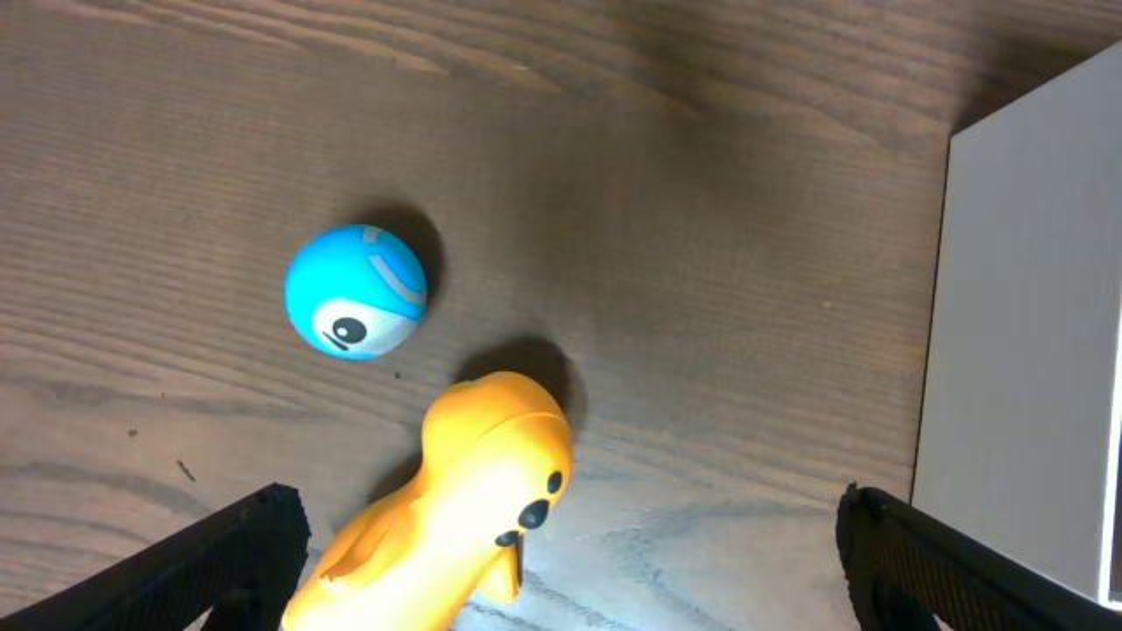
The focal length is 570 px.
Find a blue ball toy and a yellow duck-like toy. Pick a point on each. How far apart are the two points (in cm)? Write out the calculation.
Blue ball toy: at (356, 288), depth ≈ 22.6 cm
Yellow duck-like toy: at (426, 549), depth ≈ 21.2 cm
Difference across the image ≈ 10.3 cm
Depth difference = 22.6 - 21.2 = 1.4 cm
Distance = √(difference across the image² + depth difference²) = √(10.3² + 1.4²) = 10.4 cm
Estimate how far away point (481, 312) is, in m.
0.282
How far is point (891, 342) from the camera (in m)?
0.278
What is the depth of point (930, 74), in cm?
28.4
